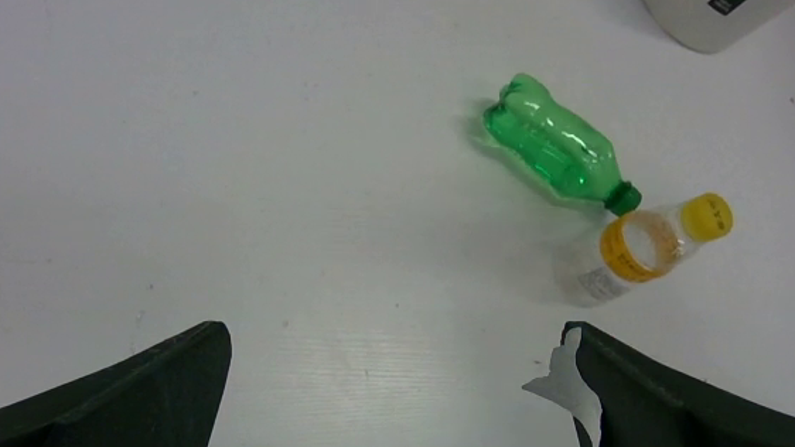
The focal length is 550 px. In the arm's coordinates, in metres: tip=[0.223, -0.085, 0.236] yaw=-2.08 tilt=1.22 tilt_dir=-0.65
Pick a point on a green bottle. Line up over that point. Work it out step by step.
Green bottle: at (570, 157)
Spot straight below the gripper: (282, 402)
Gap right in the image ≈ 0.224 m
Gap up in the image ≈ 0.206 m
Image right, in the arm's axes = (cos(yaw), sin(yaw)) = (cos(-2.08), sin(-2.08)) = (-0.487, -0.873)
Image up, in the arm's axes = (-sin(yaw), cos(yaw)) = (0.873, -0.487)
Move = gap right · image right + gap up · image up = 0.224 · (-0.487, -0.873) + 0.206 · (0.873, -0.487) = (0.071, -0.296) m
Target = tip + move = (0.223, -0.085) + (0.071, -0.296) = (0.294, -0.381) m
Distance to move = √(0.071² + (-0.296)²) = 0.304 m
Already lined up (within 0.02 m)? 0.304 ≥ 0.02, so no
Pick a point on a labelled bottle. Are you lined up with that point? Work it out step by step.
Labelled bottle: at (642, 244)
Spot straight below the gripper: (282, 402)
Gap right in the image ≈ 0.243 m
Gap up in the image ≈ 0.113 m
Image right, in the arm's axes = (cos(yaw), sin(yaw)) = (cos(-2.08), sin(-2.08)) = (-0.487, -0.873)
Image up, in the arm's axes = (-sin(yaw), cos(yaw)) = (0.873, -0.487)
Move = gap right · image right + gap up · image up = 0.243 · (-0.487, -0.873) + 0.113 · (0.873, -0.487) = (-0.020, -0.267) m
Target = tip + move = (0.223, -0.085) + (-0.020, -0.267) = (0.203, -0.352) m
Distance to move = √((-0.020)² + (-0.267)²) = 0.268 m
Lined up (within 0.02 m)? 0.268 ≥ 0.02, so no
